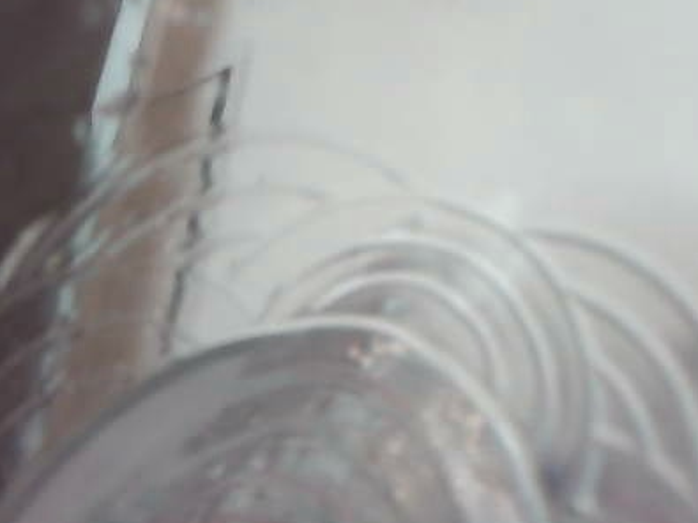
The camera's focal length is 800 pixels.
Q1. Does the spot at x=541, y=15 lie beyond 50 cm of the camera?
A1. Nope.

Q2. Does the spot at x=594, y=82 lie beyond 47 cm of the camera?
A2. Nope.

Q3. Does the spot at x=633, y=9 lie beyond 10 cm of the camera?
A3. Yep.

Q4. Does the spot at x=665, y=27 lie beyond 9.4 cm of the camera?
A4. Yep.

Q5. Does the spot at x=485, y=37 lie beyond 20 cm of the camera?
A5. Yep.

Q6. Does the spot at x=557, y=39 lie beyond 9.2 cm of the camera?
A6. Yep.

